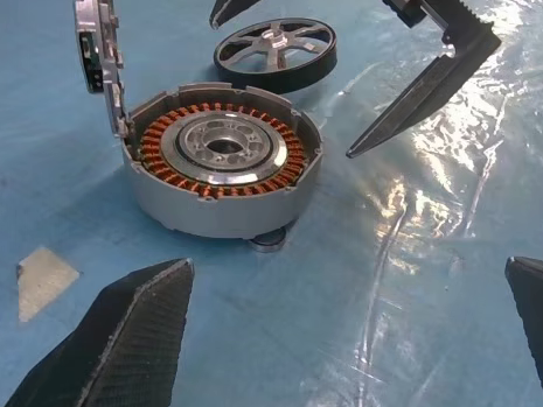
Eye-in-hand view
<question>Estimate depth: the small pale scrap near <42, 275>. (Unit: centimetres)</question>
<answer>19.0 centimeters</answer>
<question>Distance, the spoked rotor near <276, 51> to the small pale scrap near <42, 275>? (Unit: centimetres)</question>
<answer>19.3 centimeters</answer>
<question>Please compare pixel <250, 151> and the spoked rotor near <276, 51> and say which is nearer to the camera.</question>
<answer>pixel <250, 151></answer>
